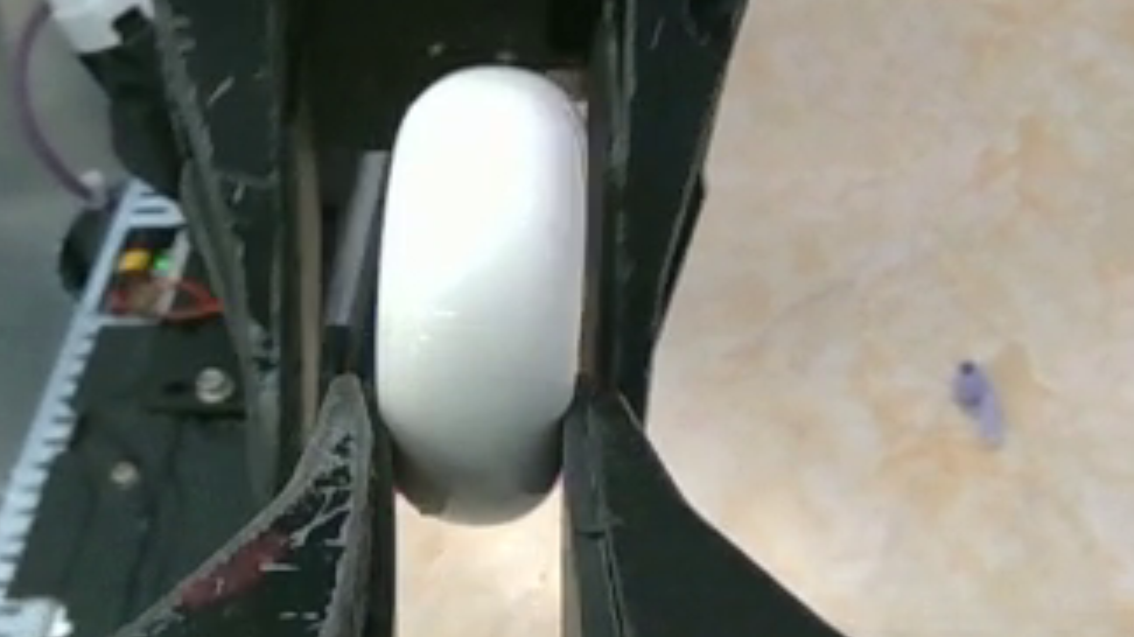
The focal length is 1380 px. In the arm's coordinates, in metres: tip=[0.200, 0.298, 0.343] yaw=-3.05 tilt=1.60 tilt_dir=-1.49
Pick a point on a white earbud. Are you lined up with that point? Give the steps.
White earbud: pixel (481, 285)
Where the gripper would land if lowered straight down: (511, 410)
Offset right in the picture: about 0.001 m
Offset up in the picture: about -0.003 m
Picture right, in the arm's axes = (cos(yaw), sin(yaw)) = (cos(-3.05), sin(-3.05)) = (-0.996, -0.091)
Picture up, in the arm's axes = (-sin(yaw), cos(yaw)) = (0.091, -0.996)
Move = offset right * picture right + offset up * picture up = 0.001 * (-0.996, -0.091) + (-0.003) * (0.091, -0.996) = (-0.001, 0.003) m
Target = tip + move = (0.200, 0.298) + (-0.001, 0.003) = (0.199, 0.301) m
Distance to move = sqrt((-0.001)^2 + 0.003^2) = 0.003 m
Lined up (within 0.02 m)? 0.003 < 0.02, so yes
